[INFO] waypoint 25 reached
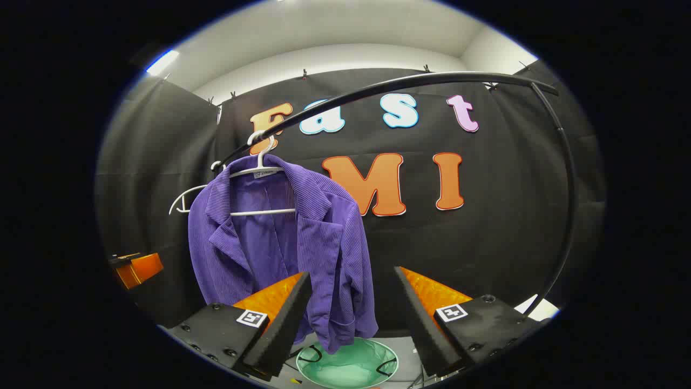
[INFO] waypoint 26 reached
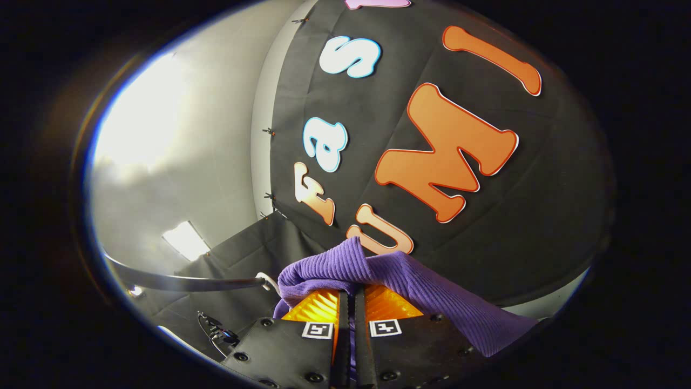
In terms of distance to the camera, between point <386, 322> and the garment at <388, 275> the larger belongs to the garment at <388, 275>.
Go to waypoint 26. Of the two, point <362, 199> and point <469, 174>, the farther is point <362, 199>.
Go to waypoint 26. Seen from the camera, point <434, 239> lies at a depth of 51 cm.
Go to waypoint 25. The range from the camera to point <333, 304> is 34 cm.
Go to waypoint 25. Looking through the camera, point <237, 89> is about 78 cm away.
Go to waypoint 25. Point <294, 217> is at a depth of 35 cm.
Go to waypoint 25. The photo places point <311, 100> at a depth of 79 cm.
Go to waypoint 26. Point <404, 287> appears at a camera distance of 9 cm.
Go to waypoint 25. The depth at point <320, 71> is 80 cm.
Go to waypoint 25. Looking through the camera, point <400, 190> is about 76 cm away.
